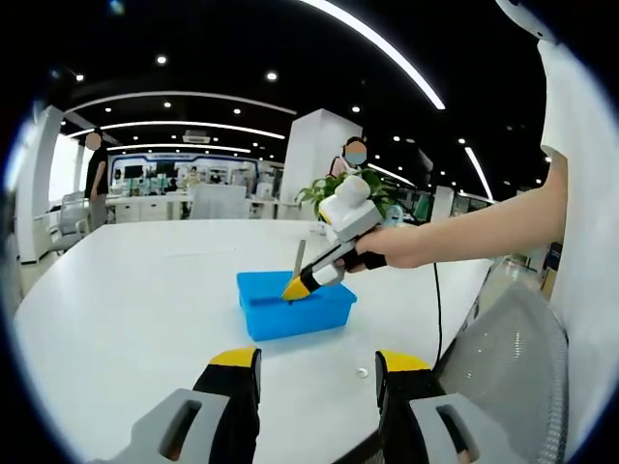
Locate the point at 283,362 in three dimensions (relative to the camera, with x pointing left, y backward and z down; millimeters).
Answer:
(46, -226, 138)

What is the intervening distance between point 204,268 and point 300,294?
0.970ft

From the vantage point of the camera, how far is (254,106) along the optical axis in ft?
9.771

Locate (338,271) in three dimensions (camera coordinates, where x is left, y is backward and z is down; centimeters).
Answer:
(-2.3, -27.0, 2.6)

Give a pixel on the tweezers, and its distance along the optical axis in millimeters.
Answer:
(298,259), 305 millimeters

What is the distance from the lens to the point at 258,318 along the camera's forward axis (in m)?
0.238

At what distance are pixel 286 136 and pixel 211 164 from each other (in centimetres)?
192.3

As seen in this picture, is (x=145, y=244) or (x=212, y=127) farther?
(x=212, y=127)

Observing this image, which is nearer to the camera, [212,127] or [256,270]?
[256,270]

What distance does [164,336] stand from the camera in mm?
204

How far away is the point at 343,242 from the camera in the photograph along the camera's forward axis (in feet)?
0.913

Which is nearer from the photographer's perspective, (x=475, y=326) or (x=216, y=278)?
(x=475, y=326)

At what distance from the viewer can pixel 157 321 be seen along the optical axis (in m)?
0.224

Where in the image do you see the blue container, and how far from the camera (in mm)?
(291, 307), 255 mm

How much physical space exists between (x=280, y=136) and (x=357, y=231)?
4862 mm

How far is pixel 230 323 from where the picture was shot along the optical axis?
0.277 metres

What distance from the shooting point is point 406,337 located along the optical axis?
303 mm

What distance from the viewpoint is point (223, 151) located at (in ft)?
13.428

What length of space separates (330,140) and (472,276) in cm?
294.5

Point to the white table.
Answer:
(127, 309)

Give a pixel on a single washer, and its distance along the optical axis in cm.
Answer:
(363, 371), 22.6 cm
